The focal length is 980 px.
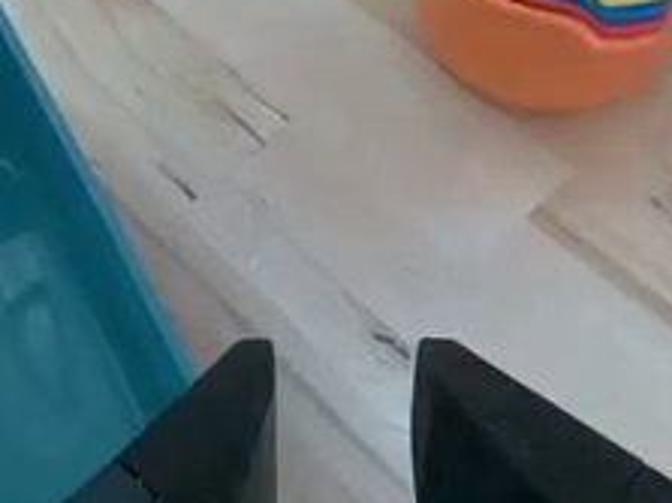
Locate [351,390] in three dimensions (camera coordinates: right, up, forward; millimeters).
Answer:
(3, -36, 260)

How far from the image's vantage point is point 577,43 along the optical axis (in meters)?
0.26

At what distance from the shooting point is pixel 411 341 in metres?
0.27

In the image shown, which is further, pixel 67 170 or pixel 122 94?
pixel 122 94

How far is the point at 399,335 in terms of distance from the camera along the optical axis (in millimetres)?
266

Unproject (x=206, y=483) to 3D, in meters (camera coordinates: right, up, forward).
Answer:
(-0.010, -0.017, 0.072)

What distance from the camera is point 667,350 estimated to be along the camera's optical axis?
26.1 cm

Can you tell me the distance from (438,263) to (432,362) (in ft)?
0.57

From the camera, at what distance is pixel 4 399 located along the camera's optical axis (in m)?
0.26

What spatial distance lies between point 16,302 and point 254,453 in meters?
0.21

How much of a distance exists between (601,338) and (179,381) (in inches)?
5.06

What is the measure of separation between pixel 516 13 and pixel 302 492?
0.13 meters

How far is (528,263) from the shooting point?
0.27 m

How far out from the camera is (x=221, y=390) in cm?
9.0

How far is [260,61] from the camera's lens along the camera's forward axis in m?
0.30

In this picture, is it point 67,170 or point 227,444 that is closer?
point 227,444

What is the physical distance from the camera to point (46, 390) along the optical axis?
259 mm

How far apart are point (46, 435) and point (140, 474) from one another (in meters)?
0.20

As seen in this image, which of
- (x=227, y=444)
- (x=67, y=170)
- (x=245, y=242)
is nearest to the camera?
(x=227, y=444)

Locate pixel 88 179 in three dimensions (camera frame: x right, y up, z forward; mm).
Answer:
(-51, 15, 197)

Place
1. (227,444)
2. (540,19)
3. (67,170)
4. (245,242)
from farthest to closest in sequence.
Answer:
(245,242) > (540,19) > (67,170) > (227,444)

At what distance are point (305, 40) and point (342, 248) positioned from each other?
0.07 metres

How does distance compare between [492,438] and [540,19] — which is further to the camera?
[540,19]
